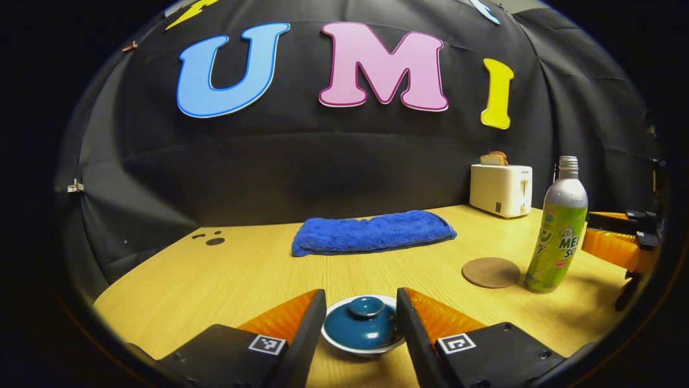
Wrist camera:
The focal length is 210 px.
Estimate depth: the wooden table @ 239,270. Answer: Around 32.4 cm.
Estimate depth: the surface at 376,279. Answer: Around 28.8 cm.
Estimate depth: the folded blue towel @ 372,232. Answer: Around 44.7 cm.
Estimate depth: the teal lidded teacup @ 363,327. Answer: Around 11.1 cm.
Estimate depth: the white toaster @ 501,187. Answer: Around 49.4 cm.
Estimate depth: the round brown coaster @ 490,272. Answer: Around 23.3 cm.
